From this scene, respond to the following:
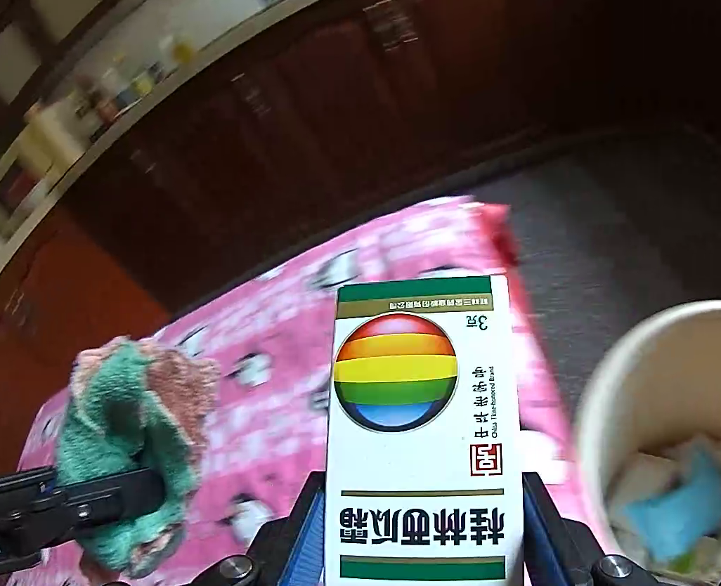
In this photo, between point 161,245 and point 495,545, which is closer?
point 495,545

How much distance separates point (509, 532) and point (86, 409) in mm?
154

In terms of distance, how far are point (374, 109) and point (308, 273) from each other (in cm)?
93.7

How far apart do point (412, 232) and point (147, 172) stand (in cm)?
120.5

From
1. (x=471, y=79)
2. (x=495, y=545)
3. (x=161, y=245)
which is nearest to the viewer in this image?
(x=495, y=545)

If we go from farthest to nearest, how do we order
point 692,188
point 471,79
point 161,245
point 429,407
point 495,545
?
1. point 161,245
2. point 471,79
3. point 692,188
4. point 429,407
5. point 495,545

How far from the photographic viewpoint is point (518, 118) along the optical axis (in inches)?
47.65

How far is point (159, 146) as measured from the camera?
1.21 meters

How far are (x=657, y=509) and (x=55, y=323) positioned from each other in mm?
1496

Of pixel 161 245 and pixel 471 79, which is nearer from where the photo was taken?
pixel 471 79

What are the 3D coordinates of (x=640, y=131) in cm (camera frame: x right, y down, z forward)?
(91.3, -60.7, 119.0)

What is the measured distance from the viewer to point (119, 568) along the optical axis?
130mm

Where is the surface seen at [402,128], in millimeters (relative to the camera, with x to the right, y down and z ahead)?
(111, -498, 1241)

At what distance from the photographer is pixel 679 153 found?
1.04m

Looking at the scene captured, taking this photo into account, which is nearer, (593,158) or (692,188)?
(692,188)

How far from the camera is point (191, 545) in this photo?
26.7 centimetres

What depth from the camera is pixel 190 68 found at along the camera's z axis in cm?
105.5

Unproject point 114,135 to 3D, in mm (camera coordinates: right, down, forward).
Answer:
(-778, -528, 1150)

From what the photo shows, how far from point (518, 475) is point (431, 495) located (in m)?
0.02

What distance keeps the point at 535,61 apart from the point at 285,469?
127.3 centimetres

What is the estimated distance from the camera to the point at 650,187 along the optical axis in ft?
3.31

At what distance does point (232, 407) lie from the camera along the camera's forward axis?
0.35m

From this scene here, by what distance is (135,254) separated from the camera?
57.18 inches
